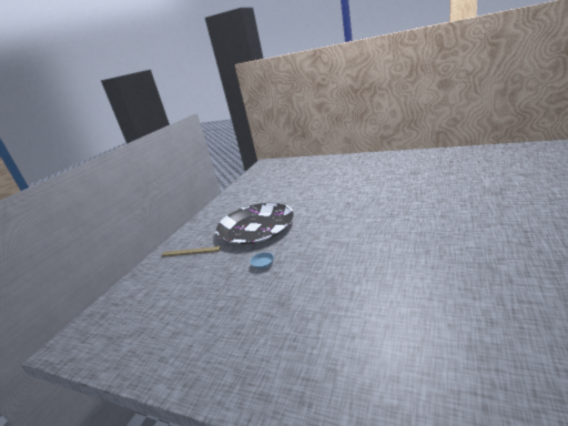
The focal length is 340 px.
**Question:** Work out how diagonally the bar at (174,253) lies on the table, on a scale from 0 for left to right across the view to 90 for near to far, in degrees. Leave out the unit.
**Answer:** 8

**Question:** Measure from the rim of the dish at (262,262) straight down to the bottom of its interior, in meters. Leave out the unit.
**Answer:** 0.01

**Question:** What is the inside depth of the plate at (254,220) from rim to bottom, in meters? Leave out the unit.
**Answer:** 0.02

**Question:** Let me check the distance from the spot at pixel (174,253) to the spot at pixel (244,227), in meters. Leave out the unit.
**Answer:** 0.19

